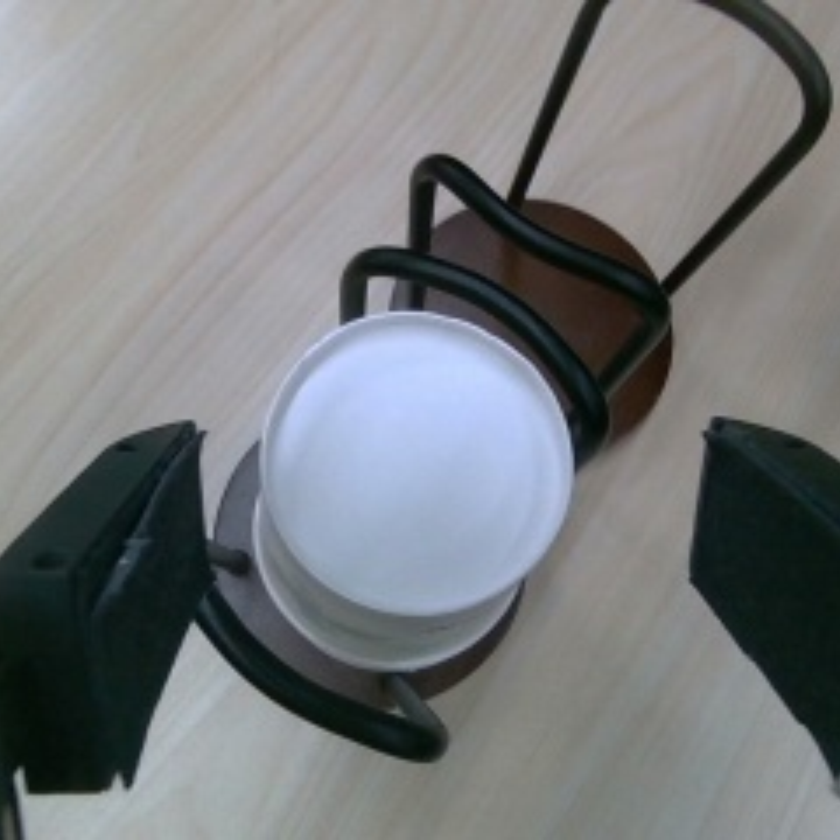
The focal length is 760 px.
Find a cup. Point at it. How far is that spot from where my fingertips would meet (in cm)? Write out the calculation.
Where the fingertips would meet: at (443, 471), depth ≈ 11.4 cm
Cup: at (418, 449), depth ≈ 13.0 cm
Forward = object depth - fingertip depth = 13.0 - 11.4 = 1.6 cm
Right of the fingertips ≈ -0.3 cm
Down from the fingertips ≈ -0.3 cm
Distance = √(forward² + right² + down²) = √(1.6² + (-0.3)² + (-0.3)²) = 1.7 cm
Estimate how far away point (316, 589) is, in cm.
12.9
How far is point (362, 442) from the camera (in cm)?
13.0
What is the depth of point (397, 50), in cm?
33.3
